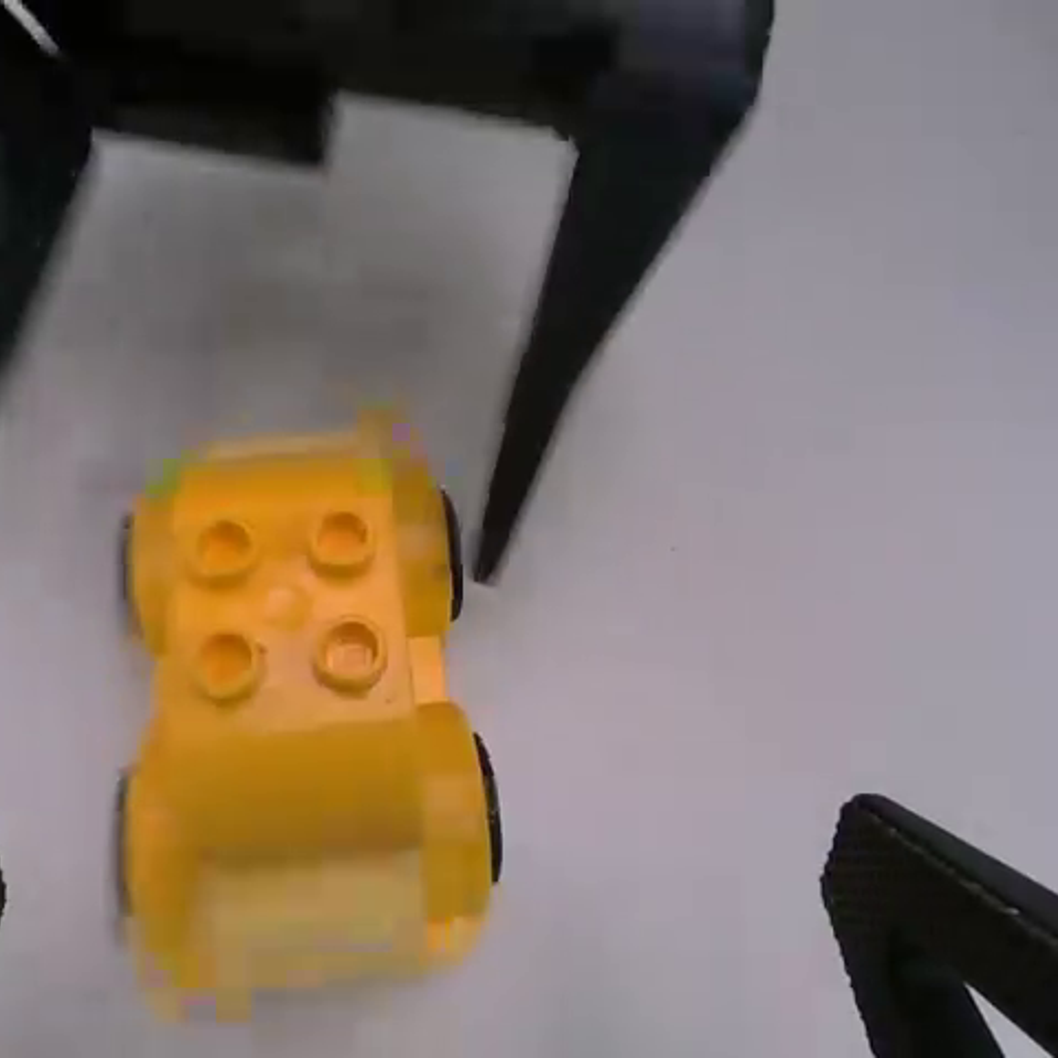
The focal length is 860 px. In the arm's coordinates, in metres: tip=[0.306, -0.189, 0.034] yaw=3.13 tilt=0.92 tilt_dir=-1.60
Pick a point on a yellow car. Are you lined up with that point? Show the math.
Yellow car: at (294, 730)
Going straight down, the gripper lands at: (412, 877)
Error right in the image ≈ -0.016 m
Error up in the image ≈ 0.018 m
Image right, in the arm's axes = (cos(yaw), sin(yaw)) = (cos(3.13), sin(3.13)) = (-1.000, 0.012)
Image up, in the arm's axes = (-sin(yaw), cos(yaw)) = (-0.012, -1.000)
Move = error right × image right + error up × image up = -0.016 × (-1.000, 0.012) + 0.018 × (-0.012, -1.000) = (0.016, -0.018) m
Goal = tip + move = (0.306, -0.189) + (0.016, -0.018) = (0.322, -0.207) m
Length of the move = √(0.016² + (-0.018)²) = 0.024 m
Lined up (within 0.02 m)? 0.024 ≥ 0.02, so no
